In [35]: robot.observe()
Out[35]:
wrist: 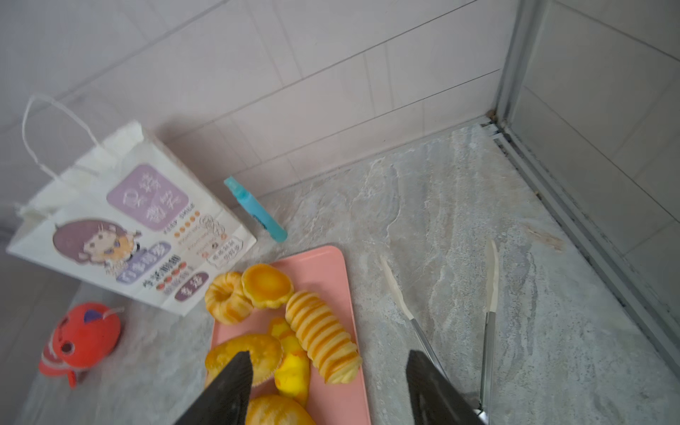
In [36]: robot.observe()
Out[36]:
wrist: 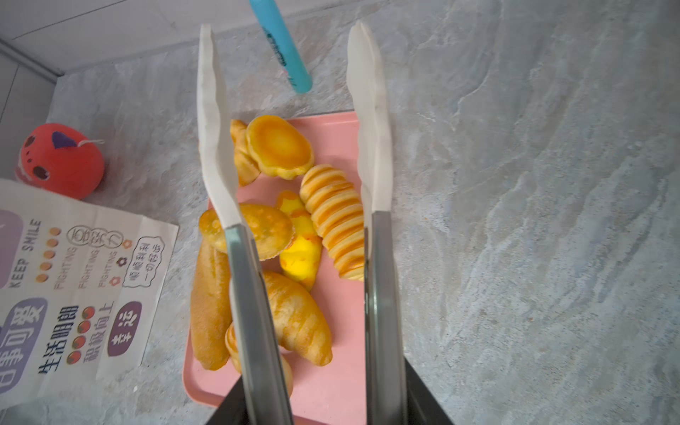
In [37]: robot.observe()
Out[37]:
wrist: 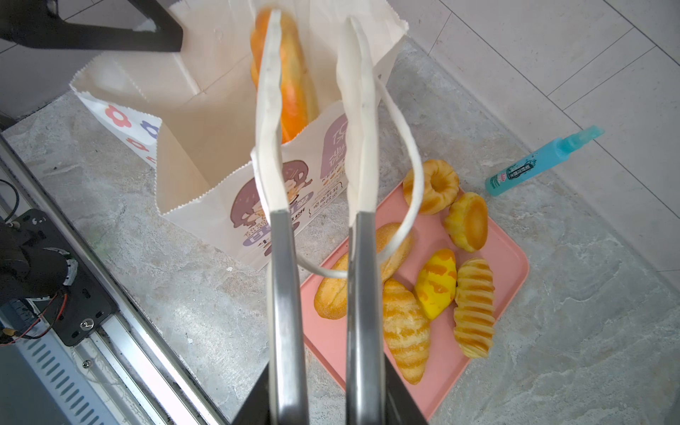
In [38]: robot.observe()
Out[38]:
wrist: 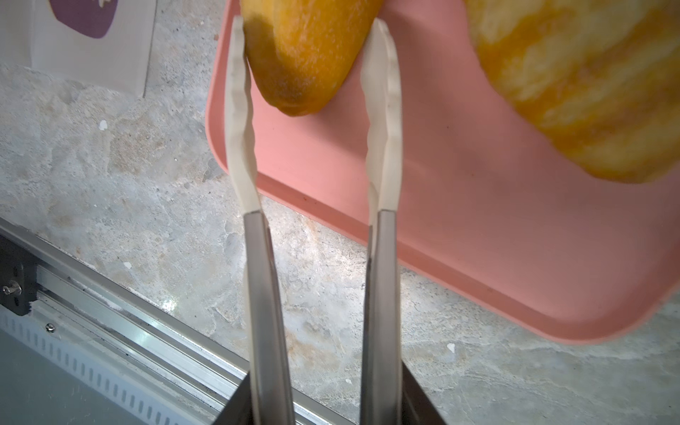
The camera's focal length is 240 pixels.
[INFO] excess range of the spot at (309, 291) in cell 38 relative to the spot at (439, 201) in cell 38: 3.9 centimetres
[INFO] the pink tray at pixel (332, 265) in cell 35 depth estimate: 44.2 centimetres
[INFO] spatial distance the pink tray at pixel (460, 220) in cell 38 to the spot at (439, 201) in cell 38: 1.6 centimetres
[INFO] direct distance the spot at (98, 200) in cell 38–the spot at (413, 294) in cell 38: 27.3 centimetres
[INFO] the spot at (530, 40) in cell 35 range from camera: 39.3 centimetres
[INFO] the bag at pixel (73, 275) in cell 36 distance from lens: 25.8 centimetres
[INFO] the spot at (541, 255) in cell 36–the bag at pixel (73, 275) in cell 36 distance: 50.5 centimetres
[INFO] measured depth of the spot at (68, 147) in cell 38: 20.3 centimetres
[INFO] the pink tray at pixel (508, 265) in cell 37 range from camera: 43.7 centimetres
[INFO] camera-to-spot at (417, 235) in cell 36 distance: 29.4 centimetres
